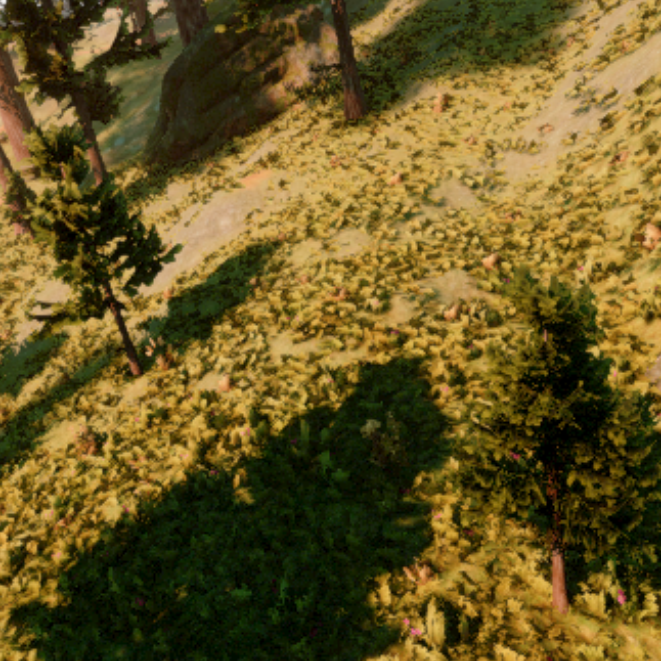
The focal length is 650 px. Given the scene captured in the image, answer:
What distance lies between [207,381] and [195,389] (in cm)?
69

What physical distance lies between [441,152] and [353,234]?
5005 millimetres

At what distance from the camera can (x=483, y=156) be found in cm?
1906

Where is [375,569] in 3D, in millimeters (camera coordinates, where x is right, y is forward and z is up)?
(462, 8214, -2798)

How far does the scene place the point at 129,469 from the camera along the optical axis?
1212 cm

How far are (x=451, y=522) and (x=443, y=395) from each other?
2.69 m

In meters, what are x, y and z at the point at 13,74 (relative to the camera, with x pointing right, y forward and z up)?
(-19.22, 36.14, 15.54)

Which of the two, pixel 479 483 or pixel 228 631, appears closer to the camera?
pixel 479 483

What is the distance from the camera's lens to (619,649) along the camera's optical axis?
22.9 ft

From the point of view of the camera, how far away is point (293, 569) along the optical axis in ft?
28.2

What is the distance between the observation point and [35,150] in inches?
537

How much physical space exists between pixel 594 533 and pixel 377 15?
30344 millimetres

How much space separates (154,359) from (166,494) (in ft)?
18.7

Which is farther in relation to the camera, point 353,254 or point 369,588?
point 353,254

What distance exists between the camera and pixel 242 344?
46.7 ft

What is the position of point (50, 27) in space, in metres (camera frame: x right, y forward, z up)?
(-10.47, 22.34, 11.35)

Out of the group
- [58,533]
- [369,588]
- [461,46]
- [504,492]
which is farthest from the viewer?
[461,46]

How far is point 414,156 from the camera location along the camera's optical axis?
19.7 meters

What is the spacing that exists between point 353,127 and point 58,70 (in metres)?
11.7

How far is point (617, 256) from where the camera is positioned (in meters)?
13.5

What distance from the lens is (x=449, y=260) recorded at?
47.8ft

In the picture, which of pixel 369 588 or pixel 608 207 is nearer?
pixel 369 588

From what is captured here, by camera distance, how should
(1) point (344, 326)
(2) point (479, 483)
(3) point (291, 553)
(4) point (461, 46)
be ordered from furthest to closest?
(4) point (461, 46)
(1) point (344, 326)
(3) point (291, 553)
(2) point (479, 483)
